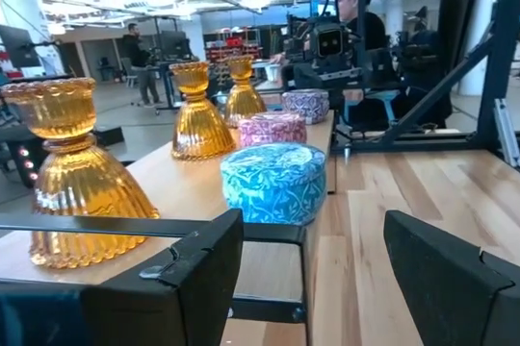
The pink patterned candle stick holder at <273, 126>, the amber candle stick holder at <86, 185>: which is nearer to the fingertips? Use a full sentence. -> From the fingertips, the nearer of the pink patterned candle stick holder at <273, 126> and the amber candle stick holder at <86, 185> is the amber candle stick holder.
